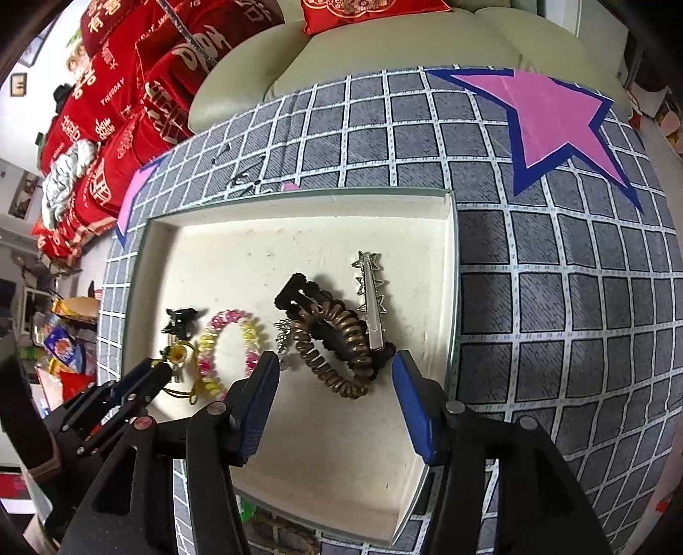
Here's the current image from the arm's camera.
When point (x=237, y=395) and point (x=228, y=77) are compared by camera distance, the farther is point (x=228, y=77).
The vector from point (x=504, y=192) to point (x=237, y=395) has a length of 19.6 cm.
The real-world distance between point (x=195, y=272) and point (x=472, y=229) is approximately 23.2 cm.
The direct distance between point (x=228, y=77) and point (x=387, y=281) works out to 61.8 cm.
